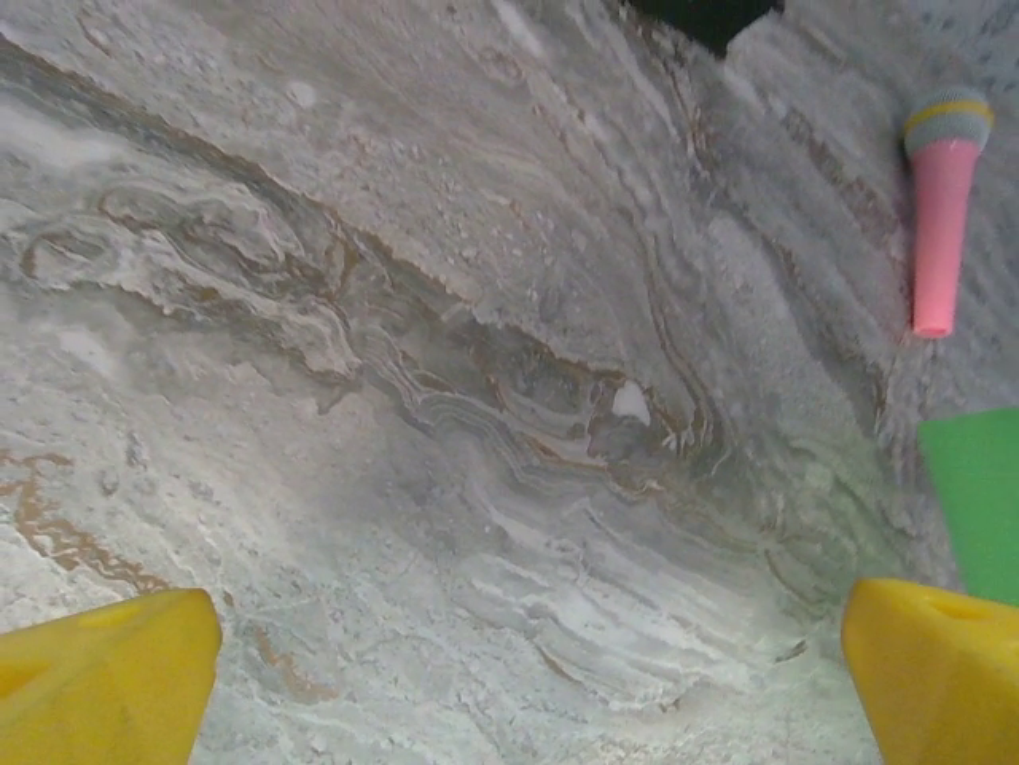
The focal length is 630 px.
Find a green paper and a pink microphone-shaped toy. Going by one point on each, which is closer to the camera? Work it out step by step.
Green paper: pixel (972, 453), depth ≈ 32.5 cm
Pink microphone-shaped toy: pixel (949, 123), depth ≈ 41.5 cm
Depths: 32.5 < 41.5
Closer to the camera: green paper
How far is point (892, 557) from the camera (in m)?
0.357
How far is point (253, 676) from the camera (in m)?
0.184
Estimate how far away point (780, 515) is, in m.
0.315
